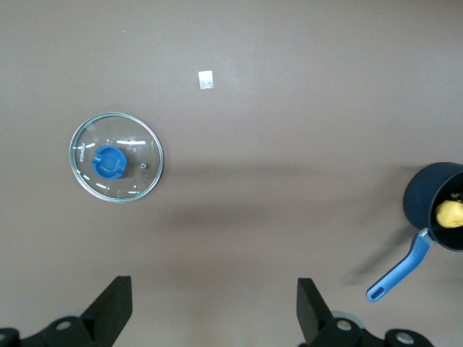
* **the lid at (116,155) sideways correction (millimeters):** left: 203
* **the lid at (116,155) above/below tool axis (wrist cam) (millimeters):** up: 70
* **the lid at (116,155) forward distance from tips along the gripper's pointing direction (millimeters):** 352
